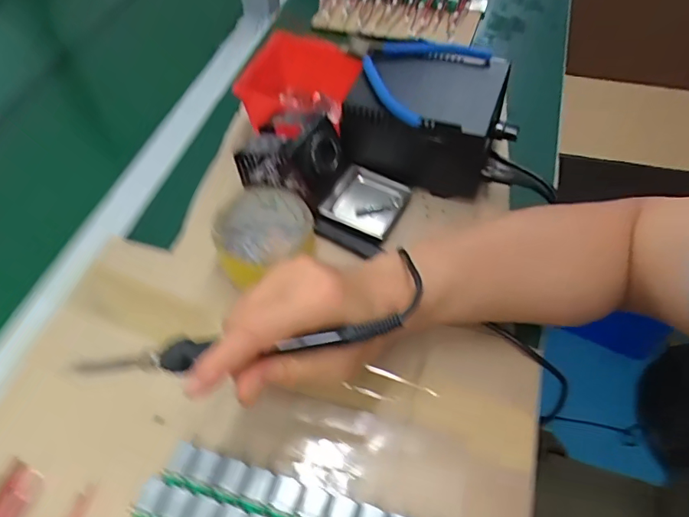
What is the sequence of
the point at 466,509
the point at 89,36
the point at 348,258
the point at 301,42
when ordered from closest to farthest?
the point at 466,509 < the point at 348,258 < the point at 301,42 < the point at 89,36

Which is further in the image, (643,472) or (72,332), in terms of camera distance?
(643,472)

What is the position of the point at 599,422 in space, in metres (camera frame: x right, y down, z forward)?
(0.568, 0.365, 1.090)

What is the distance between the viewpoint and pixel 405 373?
38.7 centimetres

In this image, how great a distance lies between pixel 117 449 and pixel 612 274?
0.403 m

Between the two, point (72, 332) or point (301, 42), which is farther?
point (301, 42)

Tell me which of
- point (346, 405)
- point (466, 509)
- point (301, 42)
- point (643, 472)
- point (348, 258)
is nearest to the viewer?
point (466, 509)

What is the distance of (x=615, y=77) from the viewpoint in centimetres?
75.8

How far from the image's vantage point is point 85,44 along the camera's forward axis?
0.714 metres

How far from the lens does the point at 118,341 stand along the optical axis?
16.04 inches

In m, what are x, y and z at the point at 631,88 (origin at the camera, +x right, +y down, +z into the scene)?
(0.443, -0.262, 0.755)

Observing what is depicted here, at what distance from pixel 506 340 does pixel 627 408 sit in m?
0.870

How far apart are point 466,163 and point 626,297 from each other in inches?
6.99

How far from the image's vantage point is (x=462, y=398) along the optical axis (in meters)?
0.380

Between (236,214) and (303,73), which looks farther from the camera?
(303,73)

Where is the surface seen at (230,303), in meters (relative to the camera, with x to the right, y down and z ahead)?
(-0.101, 0.039, 0.431)

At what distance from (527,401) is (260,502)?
0.212m

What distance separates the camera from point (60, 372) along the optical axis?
395mm

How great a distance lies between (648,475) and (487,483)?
951 millimetres

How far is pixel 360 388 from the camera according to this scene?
1.256 ft

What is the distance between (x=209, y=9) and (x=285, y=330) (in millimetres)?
523

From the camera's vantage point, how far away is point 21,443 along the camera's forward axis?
0.359 m

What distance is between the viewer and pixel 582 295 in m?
0.392
